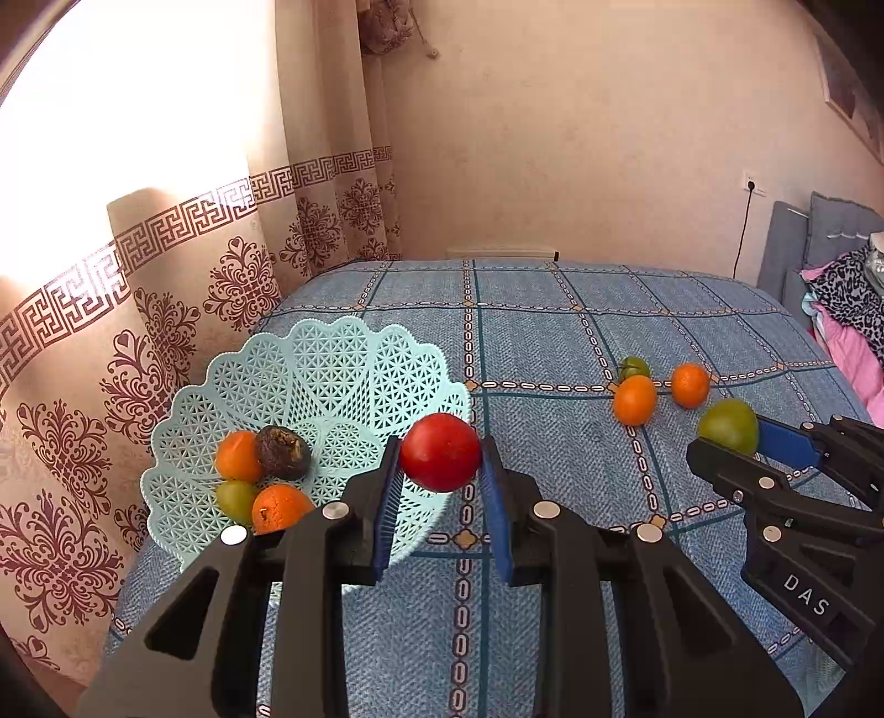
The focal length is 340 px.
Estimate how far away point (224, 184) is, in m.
0.308
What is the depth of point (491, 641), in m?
0.127
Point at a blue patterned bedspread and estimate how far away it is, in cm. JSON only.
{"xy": [553, 342], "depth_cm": 31.7}
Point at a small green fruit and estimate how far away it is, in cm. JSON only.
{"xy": [235, 498], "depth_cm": 16.7}
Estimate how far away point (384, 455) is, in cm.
10.5
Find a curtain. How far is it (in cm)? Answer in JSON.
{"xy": [167, 277], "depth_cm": 31.0}
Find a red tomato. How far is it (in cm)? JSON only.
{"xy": [440, 453], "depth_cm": 10.7}
